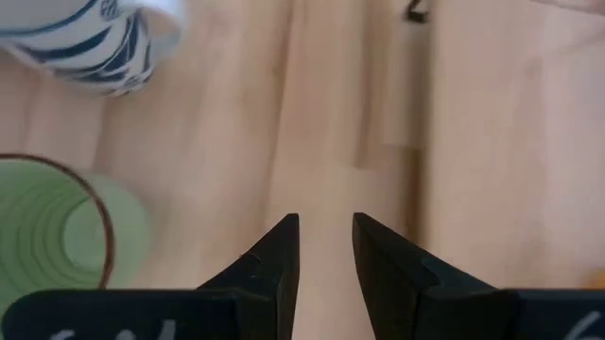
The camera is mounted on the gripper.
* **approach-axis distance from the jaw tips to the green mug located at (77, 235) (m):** 0.10
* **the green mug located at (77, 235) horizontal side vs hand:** left
